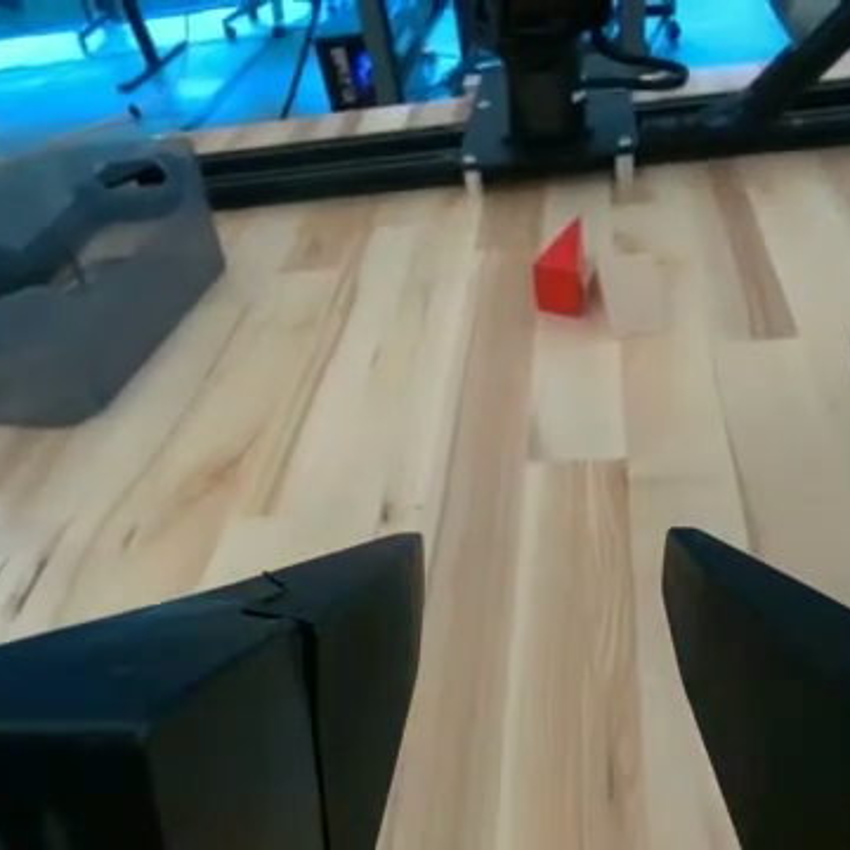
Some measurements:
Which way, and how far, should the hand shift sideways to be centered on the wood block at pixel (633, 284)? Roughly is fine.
81 millimetres right.
